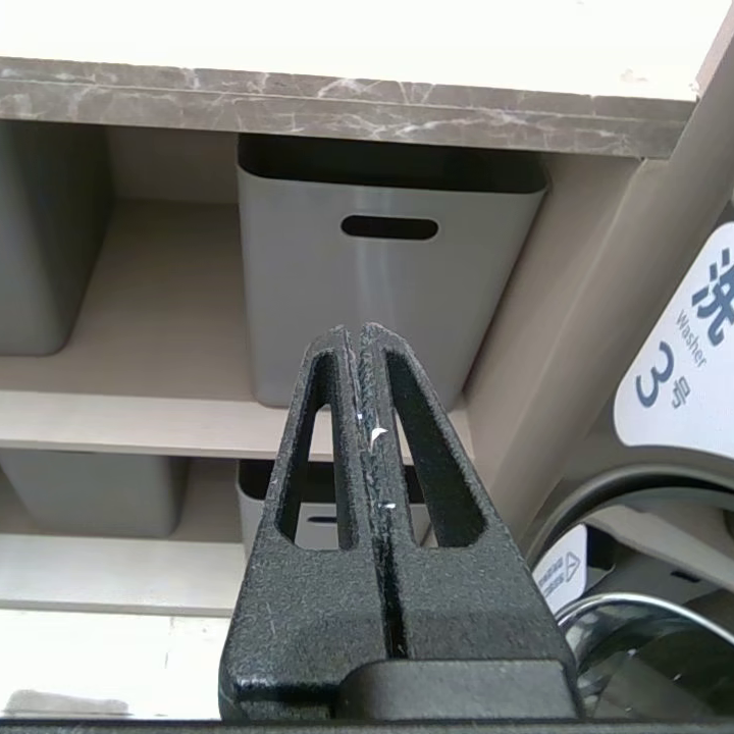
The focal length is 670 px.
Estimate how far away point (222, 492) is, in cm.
113.8
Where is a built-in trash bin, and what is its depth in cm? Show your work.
Position in the image: (382, 222)
Edges: (244, 269), (505, 283)
Size in pixels = √((505 − 244)² + (283 − 269)²) = 261 px
Real size ≈ 23.1 cm
Distance from the camera = focal length × real size ÷ size in pixels = 670 × 23.1 ÷ 261 = 59.3 cm
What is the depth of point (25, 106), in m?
0.373
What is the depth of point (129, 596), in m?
1.008
